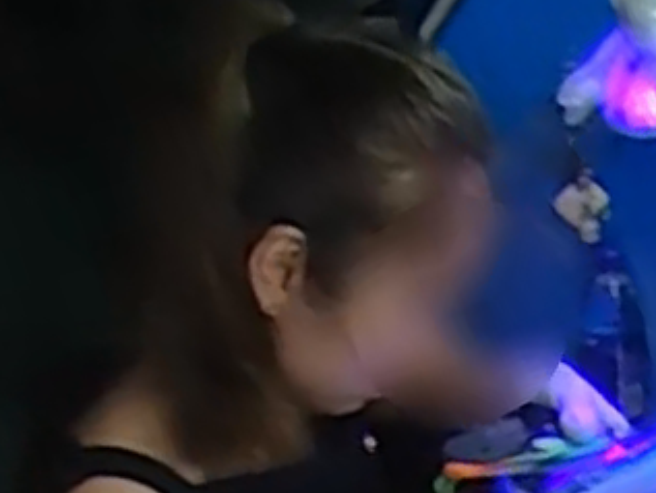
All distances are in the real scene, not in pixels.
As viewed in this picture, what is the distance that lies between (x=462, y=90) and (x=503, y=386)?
0.369 meters

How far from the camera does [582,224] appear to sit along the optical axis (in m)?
1.367

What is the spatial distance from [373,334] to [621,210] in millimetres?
552

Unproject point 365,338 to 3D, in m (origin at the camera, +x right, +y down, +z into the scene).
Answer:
(0.025, 0.060, 0.887)

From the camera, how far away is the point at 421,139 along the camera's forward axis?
87.7 cm

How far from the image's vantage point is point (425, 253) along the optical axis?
837mm

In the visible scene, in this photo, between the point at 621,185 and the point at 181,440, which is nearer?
the point at 181,440

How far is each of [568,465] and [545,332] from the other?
20.8 centimetres

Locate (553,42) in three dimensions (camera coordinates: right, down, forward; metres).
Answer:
(0.230, -0.208, 1.358)

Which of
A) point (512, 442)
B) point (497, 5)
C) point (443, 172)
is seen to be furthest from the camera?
point (497, 5)

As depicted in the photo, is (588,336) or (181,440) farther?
(588,336)

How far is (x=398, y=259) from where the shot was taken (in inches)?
32.72

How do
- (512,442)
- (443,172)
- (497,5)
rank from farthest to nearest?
(497,5), (512,442), (443,172)

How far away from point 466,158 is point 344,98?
8.8 cm

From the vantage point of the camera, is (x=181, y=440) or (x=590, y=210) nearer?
(x=181, y=440)

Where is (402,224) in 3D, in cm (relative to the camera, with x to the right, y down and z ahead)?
(4.5, -1.3, 81.0)

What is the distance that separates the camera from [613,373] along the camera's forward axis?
1410mm

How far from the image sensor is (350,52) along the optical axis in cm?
84.1

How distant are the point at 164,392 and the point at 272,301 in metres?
0.101

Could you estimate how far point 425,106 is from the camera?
0.865 metres

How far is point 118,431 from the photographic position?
89.6cm

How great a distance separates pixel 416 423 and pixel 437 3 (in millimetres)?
521

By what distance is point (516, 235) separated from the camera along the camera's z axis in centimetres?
103.6
